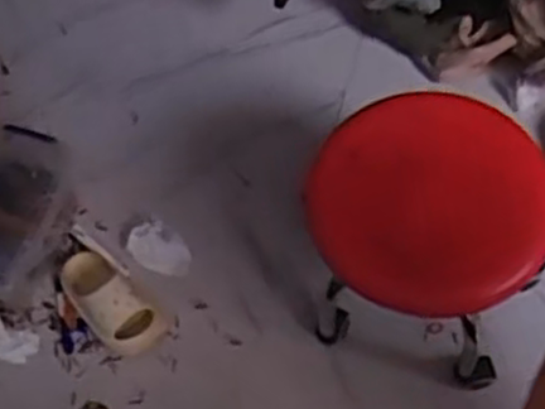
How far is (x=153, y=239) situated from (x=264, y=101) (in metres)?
0.39

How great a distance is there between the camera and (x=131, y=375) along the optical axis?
1568 millimetres

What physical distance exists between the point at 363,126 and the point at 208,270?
432 millimetres

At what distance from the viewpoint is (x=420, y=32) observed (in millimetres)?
1791

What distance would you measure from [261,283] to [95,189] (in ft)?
1.21

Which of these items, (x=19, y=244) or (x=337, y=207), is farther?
(x=19, y=244)

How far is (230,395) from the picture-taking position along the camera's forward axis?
5.057 ft

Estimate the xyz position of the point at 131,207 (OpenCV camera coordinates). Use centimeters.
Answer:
(-25.7, 0.6, 174.4)

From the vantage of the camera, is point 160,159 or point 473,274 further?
point 160,159

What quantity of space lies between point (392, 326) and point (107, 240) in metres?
0.54

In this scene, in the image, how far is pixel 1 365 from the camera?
159.0 centimetres

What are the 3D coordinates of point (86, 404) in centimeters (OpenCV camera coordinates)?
(-30.2, 32.5, 155.0)

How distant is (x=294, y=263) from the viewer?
1.60m

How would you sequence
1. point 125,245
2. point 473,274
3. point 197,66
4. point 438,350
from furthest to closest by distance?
point 197,66
point 125,245
point 438,350
point 473,274

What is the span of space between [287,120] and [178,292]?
0.44 meters

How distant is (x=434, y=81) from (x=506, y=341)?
55.3cm

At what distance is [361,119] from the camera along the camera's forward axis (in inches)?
53.19

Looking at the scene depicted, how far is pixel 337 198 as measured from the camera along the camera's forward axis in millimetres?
1287

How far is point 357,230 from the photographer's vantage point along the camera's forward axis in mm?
1269

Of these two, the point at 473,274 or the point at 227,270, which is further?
the point at 227,270

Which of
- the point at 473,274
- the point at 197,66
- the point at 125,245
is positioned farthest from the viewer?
the point at 197,66

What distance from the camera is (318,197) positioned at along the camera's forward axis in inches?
50.66

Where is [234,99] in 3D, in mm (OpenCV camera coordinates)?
(-76, -207, 1870)
